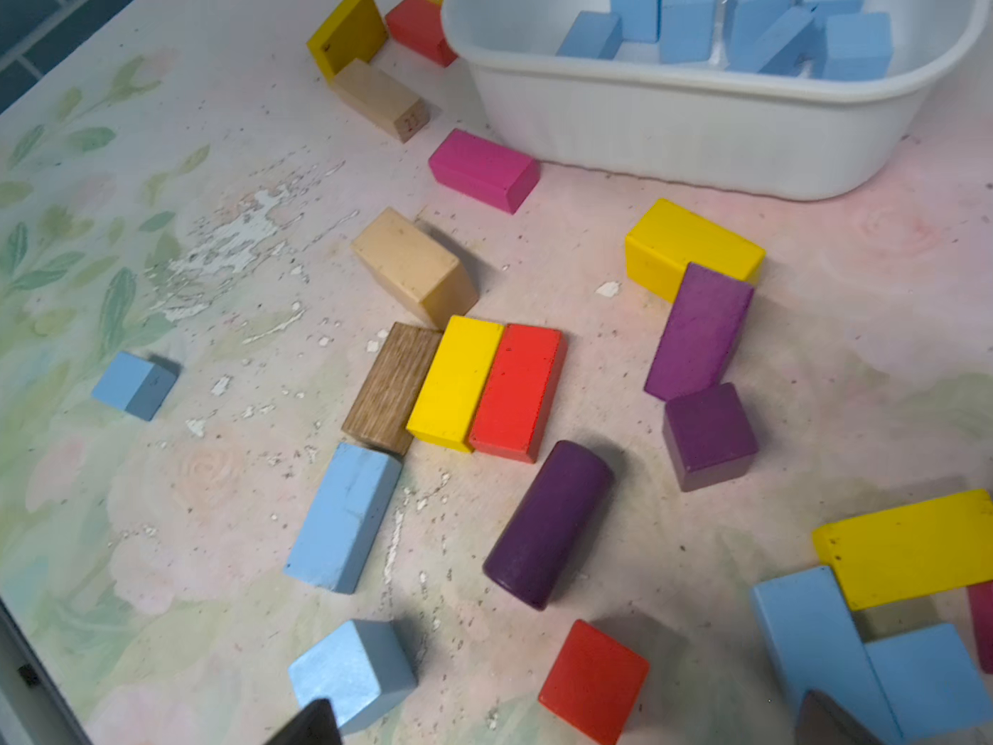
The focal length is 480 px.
The purple wooden cylinder located at [527, 559]: left or right of the hand?
Left.

would 5 inches of forward travel leave the gripper short of the yellow rectangular brick located at [940, 544]
Answer yes or no.
No.

Approach-axis distance from fingertips to the blue cube located at [133, 384], please.
About 7.3 inches.

L/R offset to the blue brick located at [328, 556] from the tips?
4.0 inches to the left.

How big is the sideways gap from the hand to the blue cube located at [133, 384], and which way?
9.3 inches to the left.

